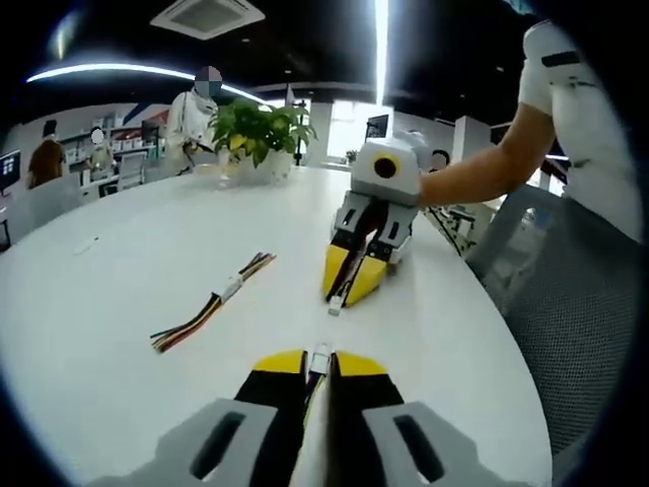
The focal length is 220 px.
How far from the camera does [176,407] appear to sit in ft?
0.23

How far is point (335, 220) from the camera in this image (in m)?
0.22

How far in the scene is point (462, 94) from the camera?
2.67 m

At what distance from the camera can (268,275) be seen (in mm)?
205

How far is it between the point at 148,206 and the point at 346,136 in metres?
5.33

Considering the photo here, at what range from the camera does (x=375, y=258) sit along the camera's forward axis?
186 mm

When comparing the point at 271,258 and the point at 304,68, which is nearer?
the point at 271,258

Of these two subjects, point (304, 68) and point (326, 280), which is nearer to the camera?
point (326, 280)

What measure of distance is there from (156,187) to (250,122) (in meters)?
0.49

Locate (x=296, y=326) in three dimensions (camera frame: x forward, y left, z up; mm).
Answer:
(149, 19, -54)

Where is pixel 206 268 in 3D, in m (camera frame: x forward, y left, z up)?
(0.200, 0.121, -0.017)

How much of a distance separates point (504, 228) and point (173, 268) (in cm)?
44.1

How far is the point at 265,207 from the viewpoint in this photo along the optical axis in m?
0.43

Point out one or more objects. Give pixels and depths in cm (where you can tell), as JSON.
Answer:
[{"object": "potted plant", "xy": [259, 130], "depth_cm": 57.3}, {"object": "air vent", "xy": [207, 15]}, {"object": "round white table", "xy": [122, 274]}]

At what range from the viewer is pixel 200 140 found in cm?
103.1

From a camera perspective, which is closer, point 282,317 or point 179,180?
point 282,317

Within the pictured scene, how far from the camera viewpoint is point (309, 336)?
14.1 centimetres

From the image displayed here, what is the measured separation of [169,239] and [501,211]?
0.50 m
